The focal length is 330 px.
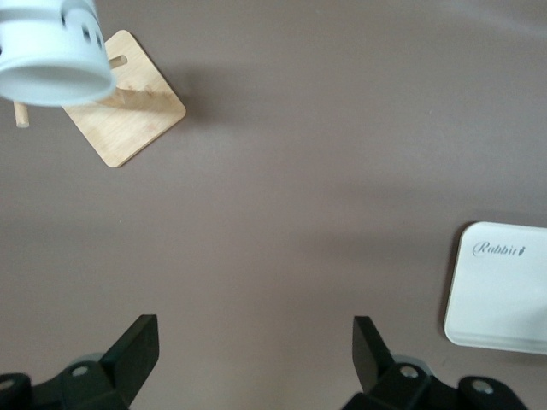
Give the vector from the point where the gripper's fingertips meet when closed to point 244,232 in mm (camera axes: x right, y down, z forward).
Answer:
(-43, -21, 401)

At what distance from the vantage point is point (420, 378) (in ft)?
0.332

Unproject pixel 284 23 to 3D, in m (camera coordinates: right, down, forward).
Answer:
(0.012, -0.291, 0.516)

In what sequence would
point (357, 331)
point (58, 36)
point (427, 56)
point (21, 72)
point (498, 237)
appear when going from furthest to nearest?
point (498, 237) > point (427, 56) > point (21, 72) > point (58, 36) > point (357, 331)

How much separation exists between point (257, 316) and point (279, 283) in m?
0.073

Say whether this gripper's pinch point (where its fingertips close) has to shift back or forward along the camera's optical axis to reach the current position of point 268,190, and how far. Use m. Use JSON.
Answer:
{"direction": "forward", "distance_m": 0.390}

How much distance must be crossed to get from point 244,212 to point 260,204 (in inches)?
1.15

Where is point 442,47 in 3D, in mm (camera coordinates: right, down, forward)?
(262, -255, 518)

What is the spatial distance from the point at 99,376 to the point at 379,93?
0.537m

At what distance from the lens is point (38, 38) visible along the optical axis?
0.246 metres

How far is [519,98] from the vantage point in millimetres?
527

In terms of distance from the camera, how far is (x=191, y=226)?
0.565 m

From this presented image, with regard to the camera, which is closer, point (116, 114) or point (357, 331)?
point (357, 331)

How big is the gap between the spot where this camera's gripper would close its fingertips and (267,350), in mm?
472

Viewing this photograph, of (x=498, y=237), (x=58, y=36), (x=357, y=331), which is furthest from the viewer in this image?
(x=498, y=237)

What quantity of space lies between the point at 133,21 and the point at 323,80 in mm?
315

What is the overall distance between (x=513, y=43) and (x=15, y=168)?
32.88 inches

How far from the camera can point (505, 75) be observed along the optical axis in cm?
52.3

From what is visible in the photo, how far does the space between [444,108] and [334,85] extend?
0.182 meters

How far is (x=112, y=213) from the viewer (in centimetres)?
56.4

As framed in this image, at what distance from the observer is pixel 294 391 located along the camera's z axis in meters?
0.606

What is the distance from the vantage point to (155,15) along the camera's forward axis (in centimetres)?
51.7

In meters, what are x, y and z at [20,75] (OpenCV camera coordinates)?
(-0.215, -0.112, 0.276)

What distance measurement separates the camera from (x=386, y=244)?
565 mm

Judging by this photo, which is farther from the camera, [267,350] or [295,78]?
[267,350]

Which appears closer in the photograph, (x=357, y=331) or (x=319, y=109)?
(x=357, y=331)

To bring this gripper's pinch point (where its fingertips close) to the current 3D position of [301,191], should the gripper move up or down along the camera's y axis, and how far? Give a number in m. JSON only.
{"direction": "up", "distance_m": 0.090}
